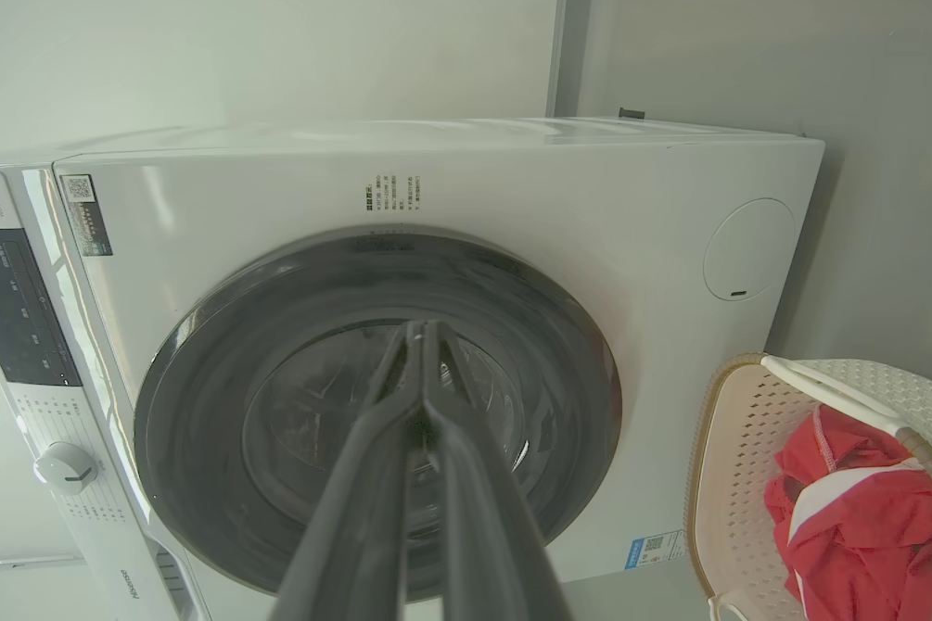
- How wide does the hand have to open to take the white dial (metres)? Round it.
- My estimate is 0.06 m.
